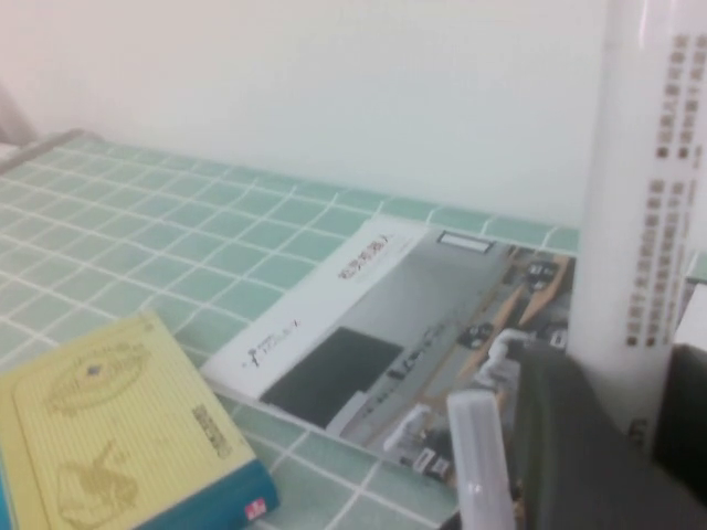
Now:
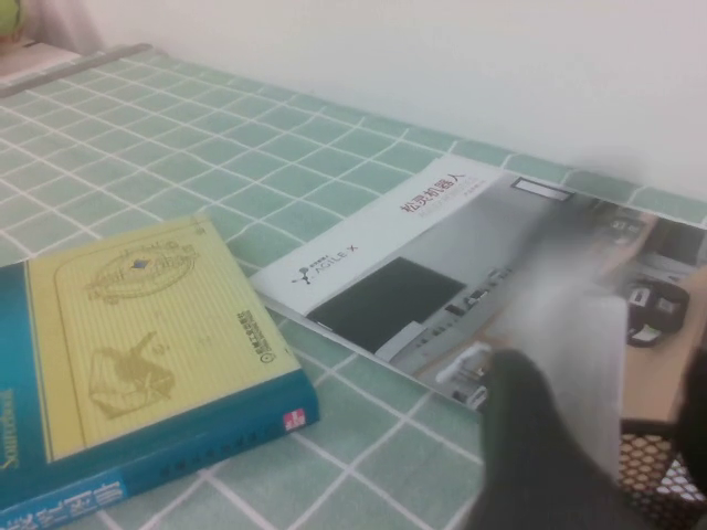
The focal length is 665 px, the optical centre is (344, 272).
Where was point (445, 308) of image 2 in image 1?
[387, 374]
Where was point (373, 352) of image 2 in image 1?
[324, 427]
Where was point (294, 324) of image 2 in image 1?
[248, 408]
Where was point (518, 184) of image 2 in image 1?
[443, 239]
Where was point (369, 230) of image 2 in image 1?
[310, 302]
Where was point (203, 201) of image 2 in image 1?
[149, 291]
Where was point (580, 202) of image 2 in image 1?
[500, 250]
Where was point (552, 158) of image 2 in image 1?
[472, 208]
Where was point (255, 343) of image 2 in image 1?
[211, 438]
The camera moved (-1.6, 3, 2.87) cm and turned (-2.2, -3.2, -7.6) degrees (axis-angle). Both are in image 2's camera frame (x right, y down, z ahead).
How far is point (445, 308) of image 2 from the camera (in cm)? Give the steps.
Match in image 1: (387, 374)
Lens distortion: small
Corrected for the turn = (387, 374) rotated by (2.2, 3.2, 7.6) degrees = (412, 356)
Disparity in y = 356 − 308 = 48 px
Pixels from centre = 356 − 272 = 84 px
Depth = (focal length × move down − pixels from centre × move ahead) / disparity = (665 × 3 − 84 × 2.87) / 48 = (1995 − 241.08) / 48 = 1753.92 / 48 = 36.5 cm
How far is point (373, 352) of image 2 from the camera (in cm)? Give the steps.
Match in image 1: (324, 427)
Lens distortion: small
Corrected for the turn = (324, 427) rotated by (2.2, 3.2, 7.6) degrees = (343, 399)
Disparity in y = 399 − 352 = 47 px
Pixels from centre = 399 − 272 = 127 px
Depth = (focal length × move down − pixels from centre × move ahead) / disparity = (665 × 3 − 127 × 2.87) / 47 = (1995 − 364.49) / 47 = 1630.51 / 47 = 34.7 cm
